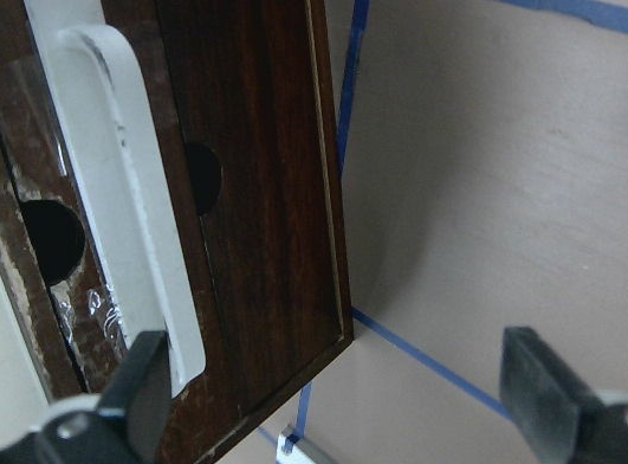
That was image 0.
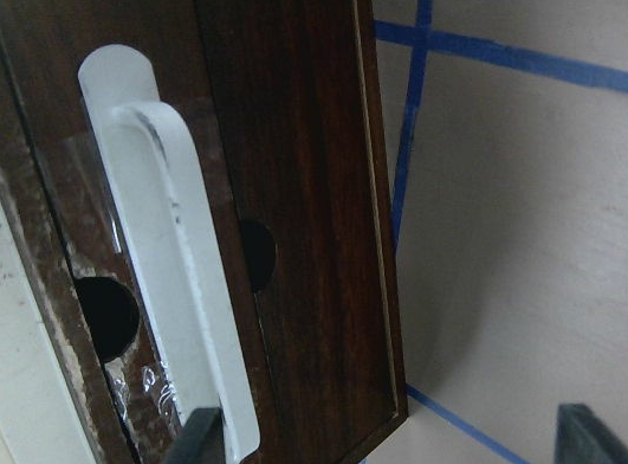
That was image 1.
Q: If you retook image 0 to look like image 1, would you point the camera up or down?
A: Up.
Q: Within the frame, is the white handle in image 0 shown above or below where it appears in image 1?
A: Above.
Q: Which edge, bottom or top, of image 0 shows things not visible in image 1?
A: Bottom.
